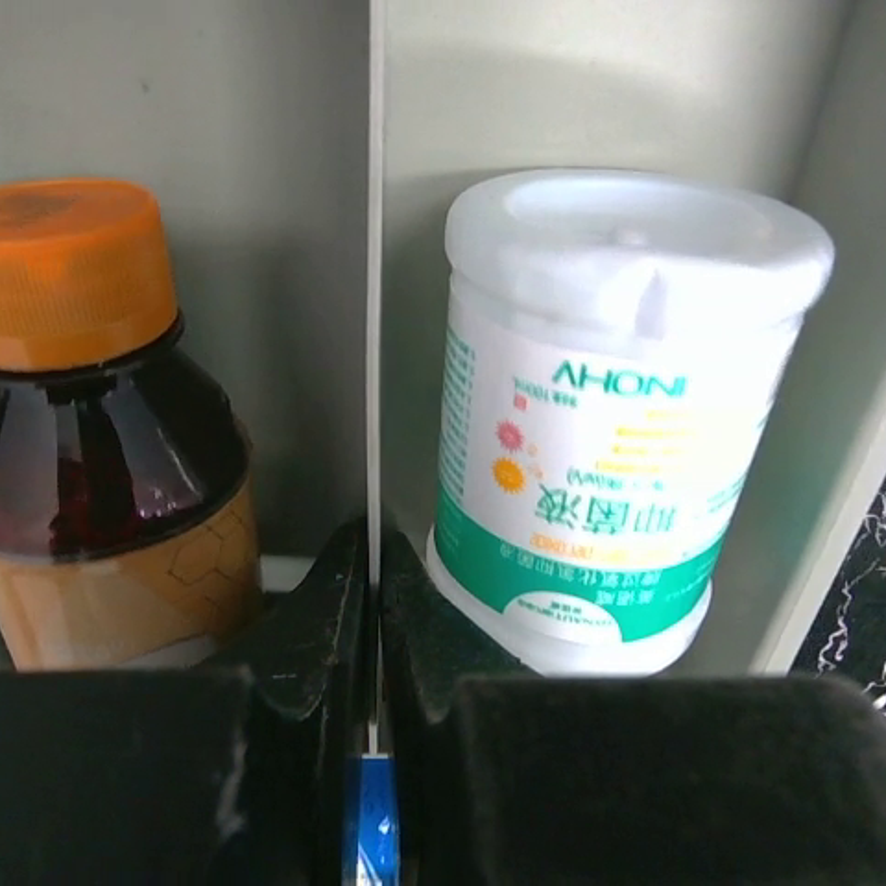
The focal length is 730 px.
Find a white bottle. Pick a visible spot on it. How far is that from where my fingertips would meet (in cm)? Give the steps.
Where the fingertips would meet: at (374, 540), depth ≈ 14.9 cm
White bottle: at (628, 305), depth ≈ 9.5 cm
Ahead = object depth − fingertip depth = 9.5 − 14.9 = -5.4 cm
Right of the fingertips ≈ 3.4 cm
Down from the fingertips ≈ -3.8 cm
Straight-line distance = √(ahead² + right² + down²) = √((-5.4)² + 3.4² + (-3.8)²) = 7.4 cm
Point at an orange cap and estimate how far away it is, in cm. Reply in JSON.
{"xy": [50, 272], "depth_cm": 9.6}
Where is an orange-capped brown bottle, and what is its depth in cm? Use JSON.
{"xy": [98, 512], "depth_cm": 10.9}
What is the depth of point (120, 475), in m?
0.11
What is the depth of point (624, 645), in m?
0.13
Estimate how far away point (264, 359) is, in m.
0.16
